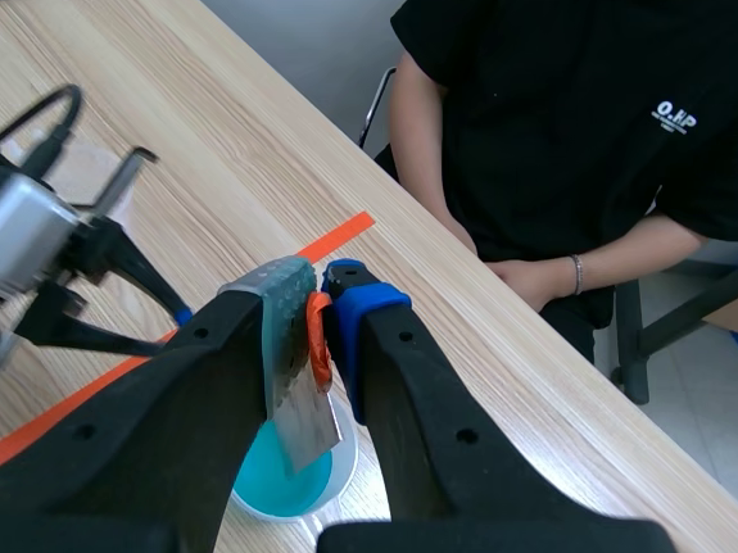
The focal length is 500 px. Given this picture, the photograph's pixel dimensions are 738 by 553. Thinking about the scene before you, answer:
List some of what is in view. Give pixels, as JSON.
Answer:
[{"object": "metal plate", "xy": [302, 426]}]

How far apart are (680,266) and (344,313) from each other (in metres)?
1.85

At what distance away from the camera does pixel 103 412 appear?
0.07m

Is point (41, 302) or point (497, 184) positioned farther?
point (497, 184)

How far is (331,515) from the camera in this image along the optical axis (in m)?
0.40

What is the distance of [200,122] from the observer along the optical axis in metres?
0.57

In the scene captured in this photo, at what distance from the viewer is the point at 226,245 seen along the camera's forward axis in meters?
0.50

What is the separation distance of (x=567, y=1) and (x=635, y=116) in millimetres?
158

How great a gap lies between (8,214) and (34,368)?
0.26 meters

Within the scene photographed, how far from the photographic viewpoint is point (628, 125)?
608 millimetres

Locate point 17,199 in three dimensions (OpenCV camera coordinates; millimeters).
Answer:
(-137, -30, 193)

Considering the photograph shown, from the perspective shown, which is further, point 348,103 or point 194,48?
point 348,103

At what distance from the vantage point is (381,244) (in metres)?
0.54

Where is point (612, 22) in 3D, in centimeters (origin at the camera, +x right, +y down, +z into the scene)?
(27.8, -29.0, 56.2)

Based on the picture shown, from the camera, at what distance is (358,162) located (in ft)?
1.96

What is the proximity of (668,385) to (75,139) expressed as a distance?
159.3cm

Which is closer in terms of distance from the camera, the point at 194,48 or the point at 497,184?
the point at 194,48

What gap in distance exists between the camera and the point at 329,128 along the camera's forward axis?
2.016ft
